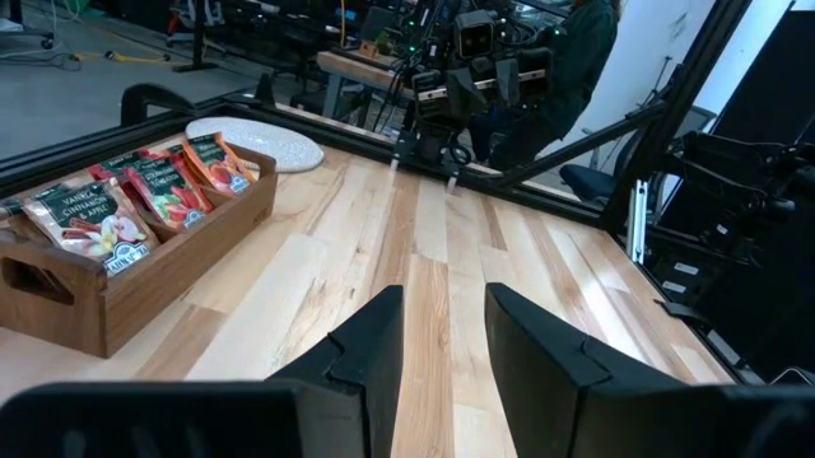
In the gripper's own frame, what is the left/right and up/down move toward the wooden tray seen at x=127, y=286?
Left 18.1 centimeters / down 5.9 centimeters
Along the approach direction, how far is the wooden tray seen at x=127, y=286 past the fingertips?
Around 12.4 centimeters
